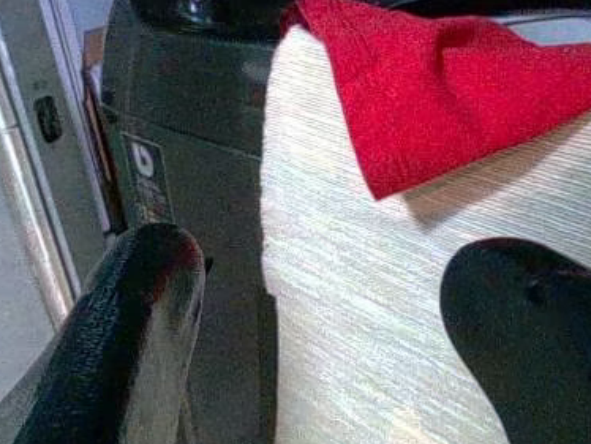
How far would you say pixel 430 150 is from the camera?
190mm

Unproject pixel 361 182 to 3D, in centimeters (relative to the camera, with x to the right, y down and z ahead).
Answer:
(2.3, -1.4, 22.4)

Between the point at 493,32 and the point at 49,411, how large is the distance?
0.641 feet

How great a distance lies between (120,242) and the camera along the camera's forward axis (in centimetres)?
8.9

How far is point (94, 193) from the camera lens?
405mm

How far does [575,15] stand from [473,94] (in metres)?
0.420

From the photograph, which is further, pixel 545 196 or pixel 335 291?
pixel 335 291

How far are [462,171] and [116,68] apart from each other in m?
0.211

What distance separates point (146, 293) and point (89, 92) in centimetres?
34.5

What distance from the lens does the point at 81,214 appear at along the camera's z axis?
40.4 centimetres

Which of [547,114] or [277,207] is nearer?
[547,114]

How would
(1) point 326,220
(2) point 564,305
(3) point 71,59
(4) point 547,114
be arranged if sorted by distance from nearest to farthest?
1. (2) point 564,305
2. (4) point 547,114
3. (1) point 326,220
4. (3) point 71,59

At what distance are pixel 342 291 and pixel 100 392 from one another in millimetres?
195

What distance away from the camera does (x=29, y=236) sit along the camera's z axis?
397 millimetres

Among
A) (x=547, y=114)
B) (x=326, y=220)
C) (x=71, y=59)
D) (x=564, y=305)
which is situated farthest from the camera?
(x=71, y=59)

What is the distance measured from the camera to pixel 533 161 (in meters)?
0.180

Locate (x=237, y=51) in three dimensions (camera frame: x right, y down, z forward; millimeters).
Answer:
(-24, -70, 259)

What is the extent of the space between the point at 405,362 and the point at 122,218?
0.239 m

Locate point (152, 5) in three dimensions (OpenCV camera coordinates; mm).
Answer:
(-74, -111, 324)

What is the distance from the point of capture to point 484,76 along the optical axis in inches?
7.26

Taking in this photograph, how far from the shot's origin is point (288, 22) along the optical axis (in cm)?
24.8

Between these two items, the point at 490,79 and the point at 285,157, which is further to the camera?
the point at 285,157

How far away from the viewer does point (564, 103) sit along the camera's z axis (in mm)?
169
